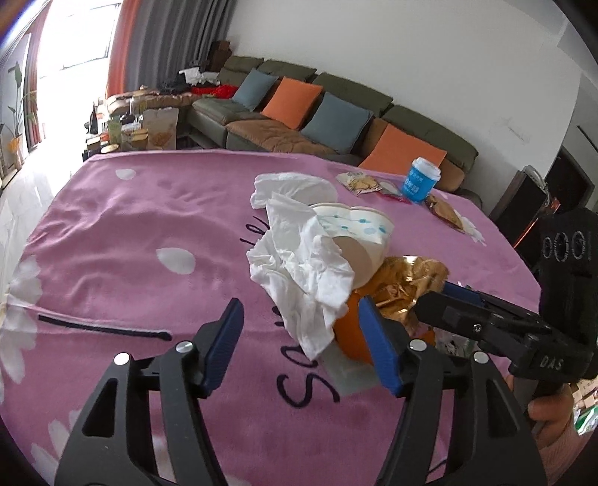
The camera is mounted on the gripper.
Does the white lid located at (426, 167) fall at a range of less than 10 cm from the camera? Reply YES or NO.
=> NO
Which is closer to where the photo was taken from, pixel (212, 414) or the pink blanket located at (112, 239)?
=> Pixel (212, 414)
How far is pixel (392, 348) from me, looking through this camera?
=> 7.6 cm
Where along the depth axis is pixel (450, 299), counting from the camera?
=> 10.9 cm
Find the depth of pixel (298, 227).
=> 16.1 cm
